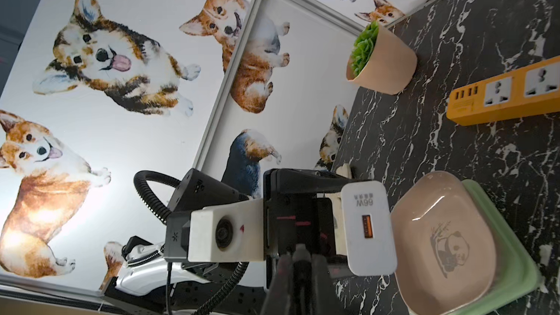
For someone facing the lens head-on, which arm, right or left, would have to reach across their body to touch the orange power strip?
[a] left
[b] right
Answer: b
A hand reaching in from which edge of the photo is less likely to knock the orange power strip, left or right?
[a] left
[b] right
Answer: a
